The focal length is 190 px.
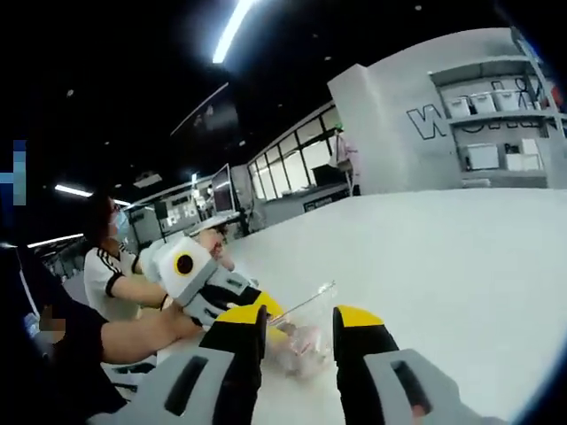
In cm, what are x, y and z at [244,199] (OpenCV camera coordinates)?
(-146.0, -62.1, 541.1)

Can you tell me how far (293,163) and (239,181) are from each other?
179.9 centimetres

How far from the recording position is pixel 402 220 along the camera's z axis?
525mm

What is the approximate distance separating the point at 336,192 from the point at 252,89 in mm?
2154

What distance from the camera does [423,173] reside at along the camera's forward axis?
6.277ft

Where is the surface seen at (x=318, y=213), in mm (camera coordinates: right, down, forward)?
(133, -37, 1028)

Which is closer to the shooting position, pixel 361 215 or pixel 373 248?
pixel 373 248

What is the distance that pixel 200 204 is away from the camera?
16.777 feet

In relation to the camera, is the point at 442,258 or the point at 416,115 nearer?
the point at 442,258

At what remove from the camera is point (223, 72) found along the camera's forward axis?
1.807 metres

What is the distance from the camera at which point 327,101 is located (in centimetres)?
314.0

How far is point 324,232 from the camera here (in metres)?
0.657

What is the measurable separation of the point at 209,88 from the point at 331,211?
8.590ft

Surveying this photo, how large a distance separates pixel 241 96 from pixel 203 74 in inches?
33.85

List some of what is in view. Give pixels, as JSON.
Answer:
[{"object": "bag", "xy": [306, 345]}, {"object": "seated person", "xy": [111, 266]}]

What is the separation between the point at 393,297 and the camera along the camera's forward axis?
22.8 centimetres

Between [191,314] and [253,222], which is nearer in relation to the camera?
[191,314]

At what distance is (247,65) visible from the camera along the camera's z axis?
182.9 cm
